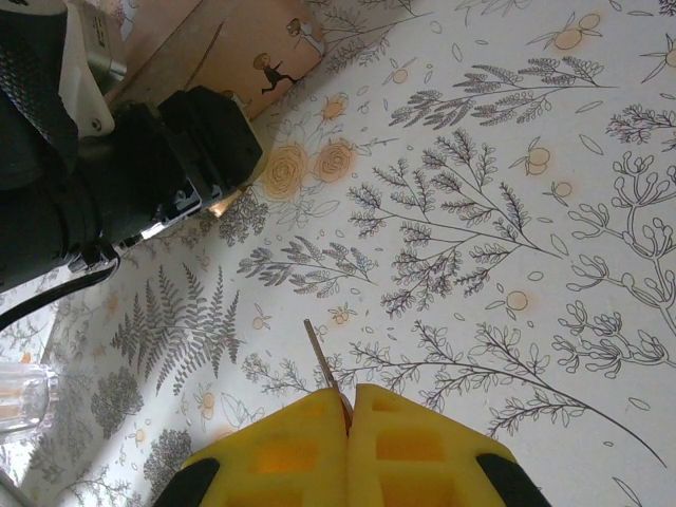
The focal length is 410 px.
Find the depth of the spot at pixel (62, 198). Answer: 17.4 cm
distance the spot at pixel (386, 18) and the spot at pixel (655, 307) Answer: 22.2 cm
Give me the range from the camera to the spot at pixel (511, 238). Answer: 19.5 cm
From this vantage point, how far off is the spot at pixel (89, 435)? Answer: 35.1 cm
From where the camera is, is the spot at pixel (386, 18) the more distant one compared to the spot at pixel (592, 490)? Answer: Yes
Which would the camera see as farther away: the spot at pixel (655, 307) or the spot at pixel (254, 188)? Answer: The spot at pixel (254, 188)
